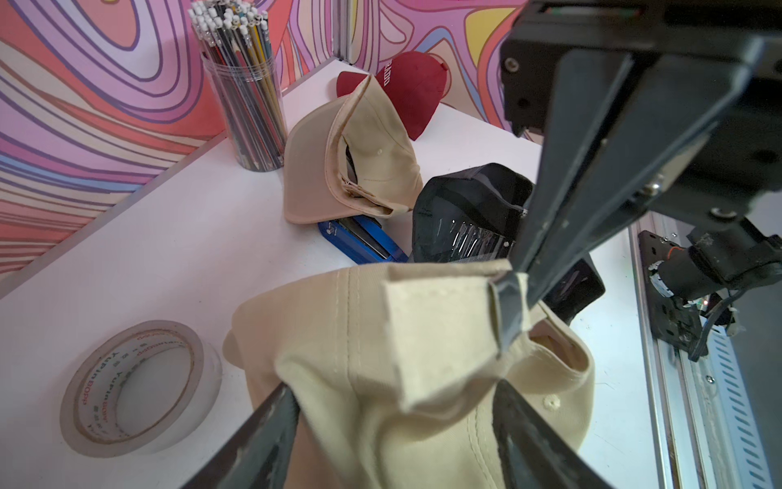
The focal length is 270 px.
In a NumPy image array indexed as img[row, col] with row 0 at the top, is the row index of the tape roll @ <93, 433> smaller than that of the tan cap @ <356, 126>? no
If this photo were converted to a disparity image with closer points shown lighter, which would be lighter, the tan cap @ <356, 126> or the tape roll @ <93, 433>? the tape roll
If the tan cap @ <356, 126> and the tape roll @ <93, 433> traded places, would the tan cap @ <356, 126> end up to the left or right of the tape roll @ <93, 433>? left
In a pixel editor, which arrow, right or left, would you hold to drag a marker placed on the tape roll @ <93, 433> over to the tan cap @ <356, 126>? right
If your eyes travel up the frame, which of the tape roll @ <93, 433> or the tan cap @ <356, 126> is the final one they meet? the tan cap
